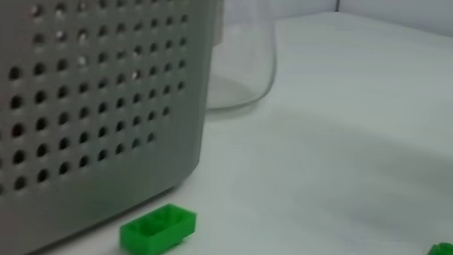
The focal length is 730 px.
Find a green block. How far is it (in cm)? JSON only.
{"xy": [149, 236], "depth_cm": 31.2}
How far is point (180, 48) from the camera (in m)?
0.327
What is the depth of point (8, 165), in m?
0.260
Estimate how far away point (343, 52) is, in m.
0.722
